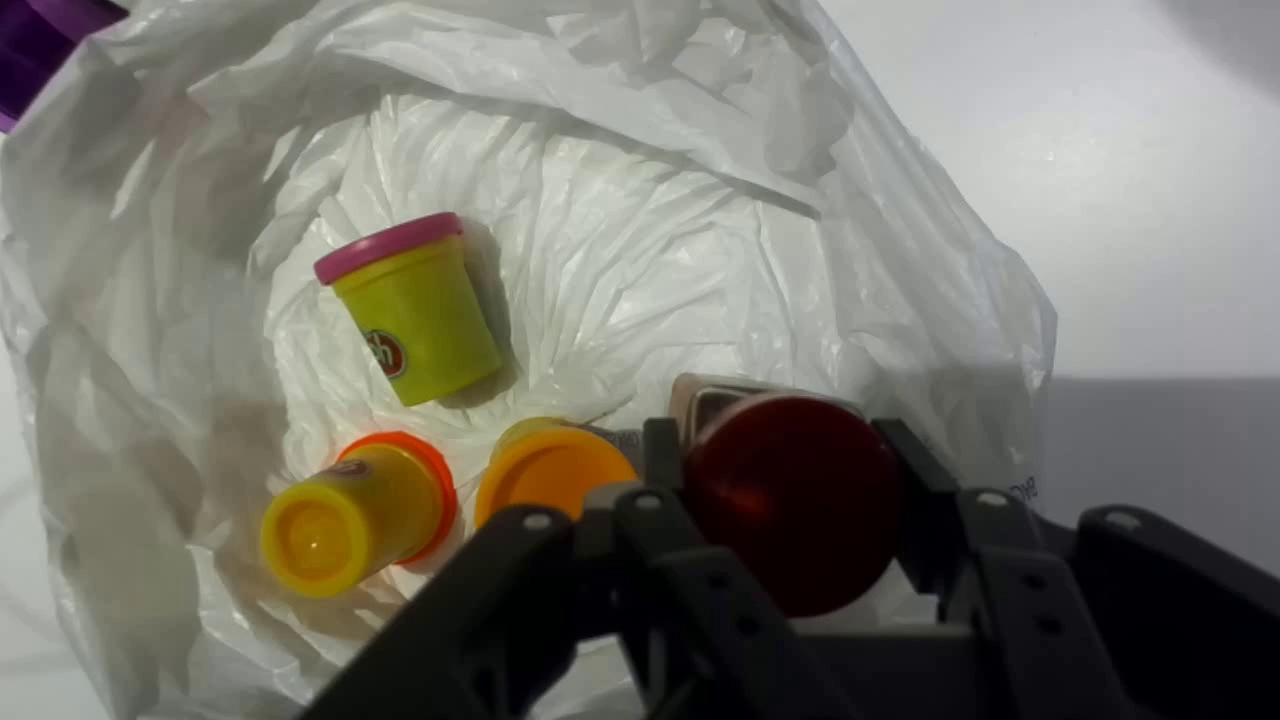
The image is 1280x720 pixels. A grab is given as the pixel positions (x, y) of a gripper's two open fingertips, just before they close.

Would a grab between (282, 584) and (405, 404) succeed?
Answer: No

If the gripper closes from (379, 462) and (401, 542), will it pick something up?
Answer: No

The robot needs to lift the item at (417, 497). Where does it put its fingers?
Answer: [[326, 437], [415, 583]]

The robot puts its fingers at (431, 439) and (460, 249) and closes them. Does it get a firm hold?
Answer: No

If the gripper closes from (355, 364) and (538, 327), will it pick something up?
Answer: Yes

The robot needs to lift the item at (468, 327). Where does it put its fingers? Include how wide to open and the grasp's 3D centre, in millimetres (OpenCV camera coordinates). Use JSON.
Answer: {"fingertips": [[362, 349], [510, 279]], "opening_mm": 60, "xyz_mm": [-74, -17, 259]}

